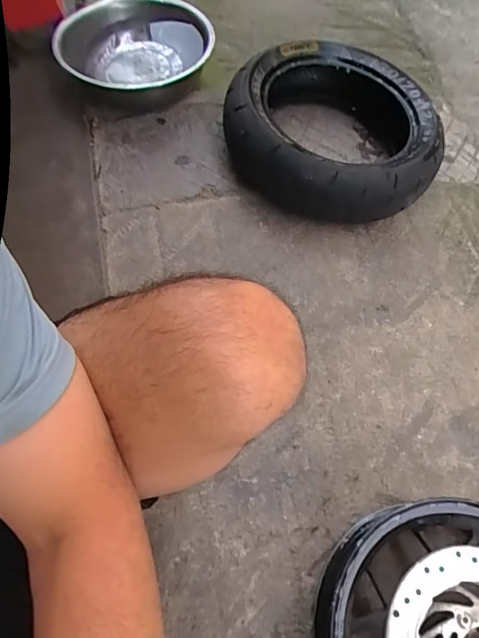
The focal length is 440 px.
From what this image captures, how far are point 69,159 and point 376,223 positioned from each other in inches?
27.57

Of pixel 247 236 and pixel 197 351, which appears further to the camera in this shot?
pixel 247 236

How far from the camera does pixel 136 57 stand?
1134mm

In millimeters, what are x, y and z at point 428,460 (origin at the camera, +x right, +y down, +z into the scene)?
(306, 229, 707)

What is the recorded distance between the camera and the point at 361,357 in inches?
30.84

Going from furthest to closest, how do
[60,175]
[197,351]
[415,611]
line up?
[60,175]
[415,611]
[197,351]

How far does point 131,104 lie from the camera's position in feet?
3.47

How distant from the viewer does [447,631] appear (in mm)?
478

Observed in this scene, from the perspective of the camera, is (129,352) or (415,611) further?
(415,611)

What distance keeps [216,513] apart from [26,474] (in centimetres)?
46.1

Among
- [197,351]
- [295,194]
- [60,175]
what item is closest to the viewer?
[197,351]

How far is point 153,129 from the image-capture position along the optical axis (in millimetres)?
1007

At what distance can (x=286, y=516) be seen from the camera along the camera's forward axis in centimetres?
65.4

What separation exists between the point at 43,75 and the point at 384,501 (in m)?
1.23

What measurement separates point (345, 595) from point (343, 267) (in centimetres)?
57.4

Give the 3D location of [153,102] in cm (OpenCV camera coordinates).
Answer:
(-20.4, -51.2, 105.6)

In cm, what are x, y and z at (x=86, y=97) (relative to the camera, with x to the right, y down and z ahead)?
(-36.2, -52.5, 105.9)

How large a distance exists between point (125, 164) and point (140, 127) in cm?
11.2

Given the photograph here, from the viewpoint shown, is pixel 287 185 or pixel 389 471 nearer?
pixel 389 471

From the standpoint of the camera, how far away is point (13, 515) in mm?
266

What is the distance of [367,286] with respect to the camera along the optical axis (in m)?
0.86

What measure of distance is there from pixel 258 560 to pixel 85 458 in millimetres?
469

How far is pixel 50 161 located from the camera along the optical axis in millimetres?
1051
